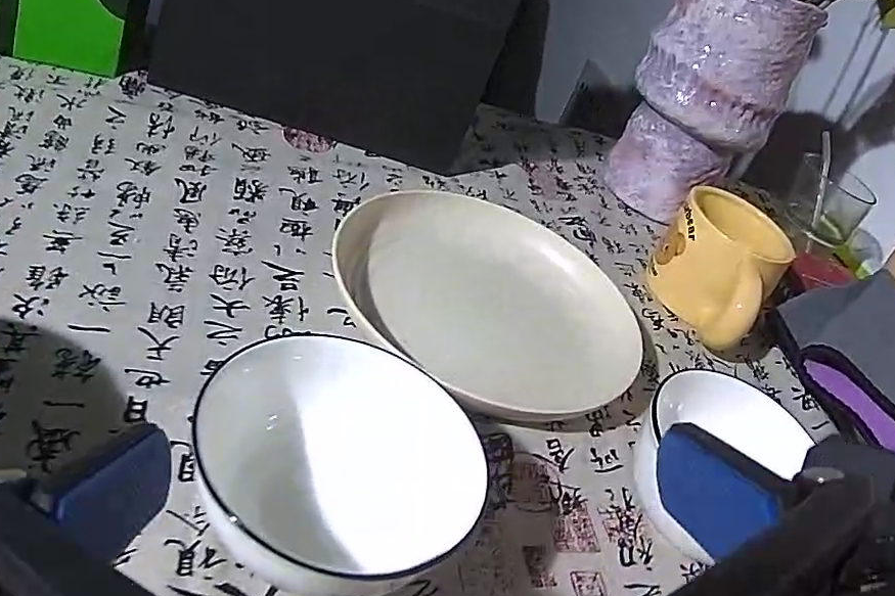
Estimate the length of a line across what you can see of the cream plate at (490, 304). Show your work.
Physical size: about 20.2 cm
Edge pixels: (364, 204), (616, 402)
Size in the image = sqrt((616 - 364)^2 + (402 - 204)^2) = 320 px
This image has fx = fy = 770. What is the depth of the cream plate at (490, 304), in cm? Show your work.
Depth = focal length * physical size / size in the image = 770 * 20.2 / 320 = 48.6 cm
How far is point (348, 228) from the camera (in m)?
0.468
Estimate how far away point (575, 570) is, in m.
0.339
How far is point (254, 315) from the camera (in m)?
0.414
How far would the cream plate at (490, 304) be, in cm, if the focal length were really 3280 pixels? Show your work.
Depth = focal length * physical size / size in the image = 3280 * 20.2 / 320 = 207.1 cm
